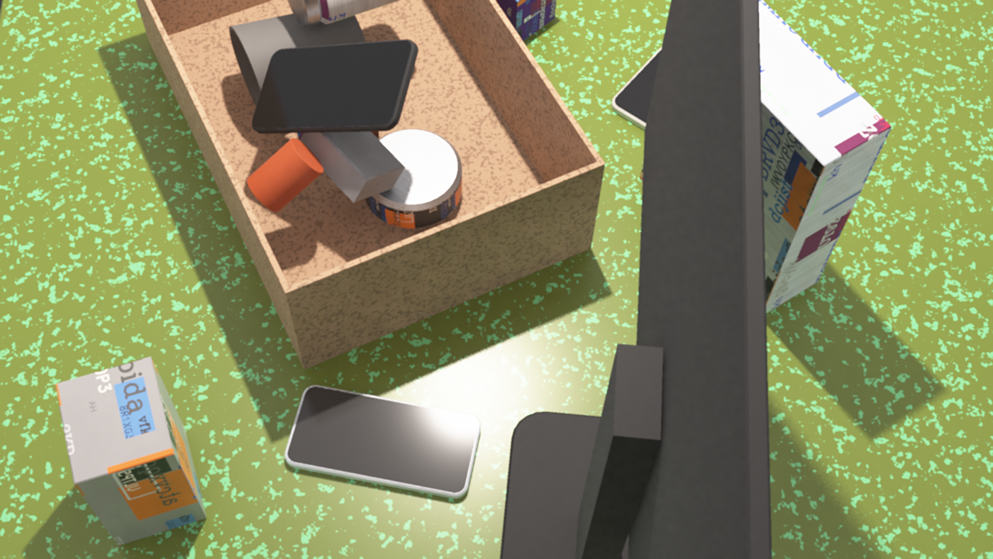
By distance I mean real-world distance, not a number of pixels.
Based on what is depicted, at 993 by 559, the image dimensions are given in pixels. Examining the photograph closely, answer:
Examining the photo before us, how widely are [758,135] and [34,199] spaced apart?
29.81 inches

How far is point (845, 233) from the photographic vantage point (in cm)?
105.5

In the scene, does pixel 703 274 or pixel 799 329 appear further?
pixel 799 329

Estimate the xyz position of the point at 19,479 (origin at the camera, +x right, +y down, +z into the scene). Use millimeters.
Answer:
(-357, 150, 923)

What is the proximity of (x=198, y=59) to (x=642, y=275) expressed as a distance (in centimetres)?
50.6

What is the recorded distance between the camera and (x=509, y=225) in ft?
3.100

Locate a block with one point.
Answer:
[355, 162]

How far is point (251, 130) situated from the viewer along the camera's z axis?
109.2 cm

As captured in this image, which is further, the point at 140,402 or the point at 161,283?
the point at 161,283

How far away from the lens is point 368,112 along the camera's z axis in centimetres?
93.8

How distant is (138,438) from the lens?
0.812 m

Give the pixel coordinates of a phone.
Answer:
(335, 88)

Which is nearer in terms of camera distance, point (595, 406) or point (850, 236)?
point (595, 406)

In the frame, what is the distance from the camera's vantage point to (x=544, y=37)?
1161 mm

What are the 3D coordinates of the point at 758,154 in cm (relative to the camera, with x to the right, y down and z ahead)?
(10.1, -4.8, 47.7)

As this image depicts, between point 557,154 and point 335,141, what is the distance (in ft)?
0.595

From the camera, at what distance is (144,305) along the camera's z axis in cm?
100.3

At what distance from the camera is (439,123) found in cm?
110.1

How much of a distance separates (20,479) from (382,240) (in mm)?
338
